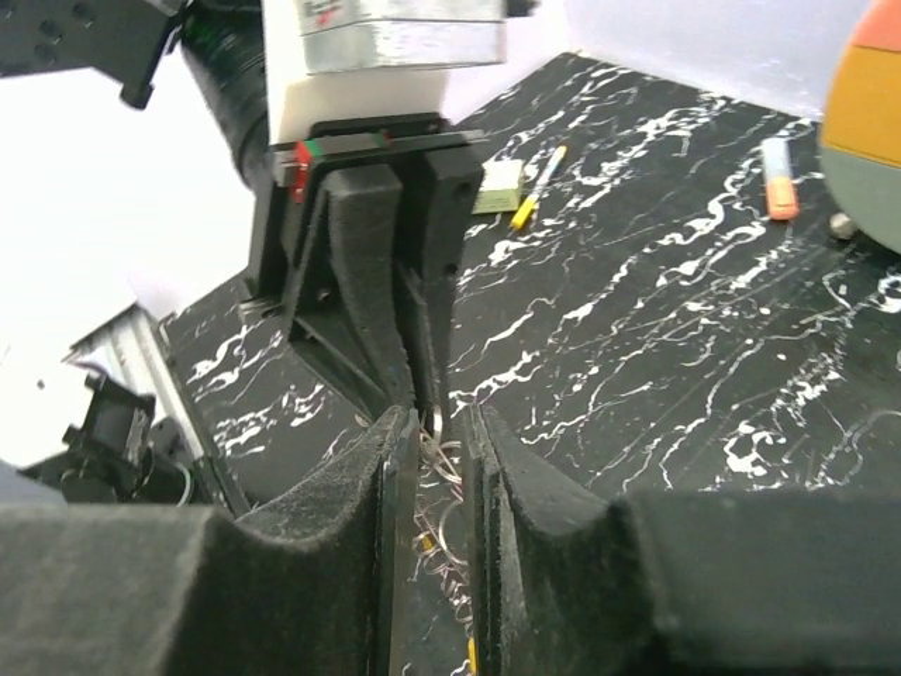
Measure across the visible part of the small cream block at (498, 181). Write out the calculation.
Physical size ≈ 6.0 cm
Opposite edges: (498, 161), (498, 211)
Apparent size = 211 − 161 = 50 px
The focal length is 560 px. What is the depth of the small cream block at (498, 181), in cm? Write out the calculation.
Depth = focal length × physical size ÷ apparent size = 560 × 6.0 ÷ 50 = 67.2 cm
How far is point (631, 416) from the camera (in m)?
0.44
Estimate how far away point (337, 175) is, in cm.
16.1
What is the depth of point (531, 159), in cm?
68.8
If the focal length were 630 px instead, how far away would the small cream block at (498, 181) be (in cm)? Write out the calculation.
Depth = focal length × physical size ÷ apparent size = 630 × 6.0 ÷ 50 = 75.6 cm
